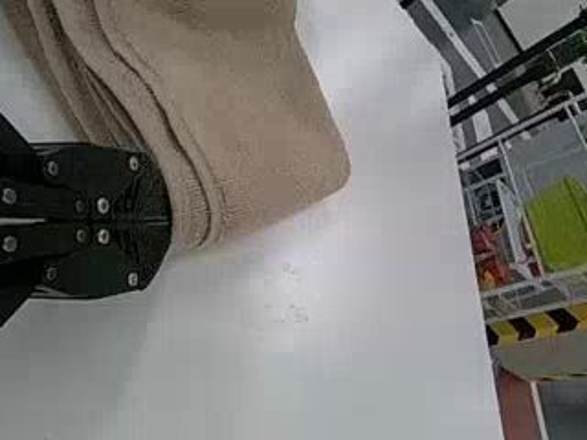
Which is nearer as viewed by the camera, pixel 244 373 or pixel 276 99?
pixel 244 373

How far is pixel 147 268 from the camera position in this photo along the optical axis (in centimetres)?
18.4

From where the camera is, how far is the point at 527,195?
1708 millimetres

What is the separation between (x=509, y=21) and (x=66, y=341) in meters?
9.218

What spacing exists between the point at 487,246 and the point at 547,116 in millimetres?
635

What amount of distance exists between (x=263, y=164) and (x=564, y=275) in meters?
1.395

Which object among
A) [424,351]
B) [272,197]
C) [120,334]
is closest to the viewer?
[120,334]

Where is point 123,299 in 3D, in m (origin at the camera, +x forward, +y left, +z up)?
(0.194, 0.082, -0.038)

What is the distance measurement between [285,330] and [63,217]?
6.01 inches

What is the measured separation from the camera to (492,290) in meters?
1.449

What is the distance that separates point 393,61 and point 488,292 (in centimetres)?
114.3

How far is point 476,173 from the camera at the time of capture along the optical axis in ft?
8.361

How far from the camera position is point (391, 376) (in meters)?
0.311

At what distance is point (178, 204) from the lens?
0.662 feet

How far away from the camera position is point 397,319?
34.6 cm

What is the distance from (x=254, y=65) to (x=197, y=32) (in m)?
0.044

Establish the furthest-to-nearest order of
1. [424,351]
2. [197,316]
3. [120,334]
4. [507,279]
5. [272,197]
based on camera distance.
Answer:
[507,279] > [424,351] > [272,197] > [197,316] > [120,334]

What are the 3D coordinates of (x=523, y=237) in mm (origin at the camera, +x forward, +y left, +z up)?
(1957, -1159, -88)

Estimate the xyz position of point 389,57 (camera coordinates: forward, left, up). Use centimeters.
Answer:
(59.7, -14.6, 24.7)

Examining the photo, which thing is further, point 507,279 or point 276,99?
point 507,279

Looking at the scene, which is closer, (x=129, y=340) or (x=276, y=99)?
(x=129, y=340)

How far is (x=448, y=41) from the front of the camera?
4982 mm

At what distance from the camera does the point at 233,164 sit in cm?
23.7
